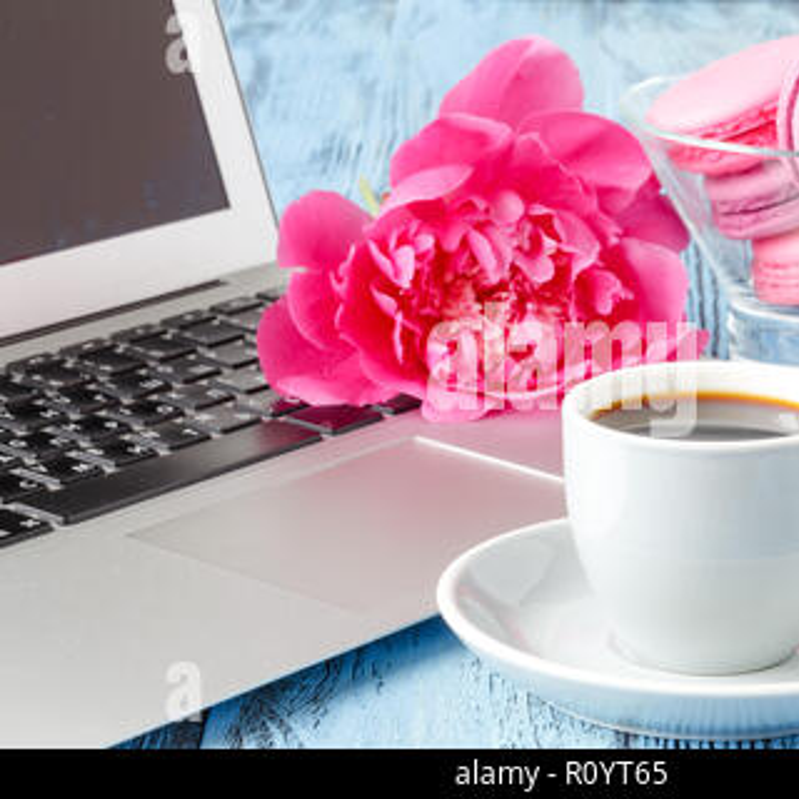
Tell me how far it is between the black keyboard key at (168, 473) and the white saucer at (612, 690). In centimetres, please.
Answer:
~17.1 centimetres
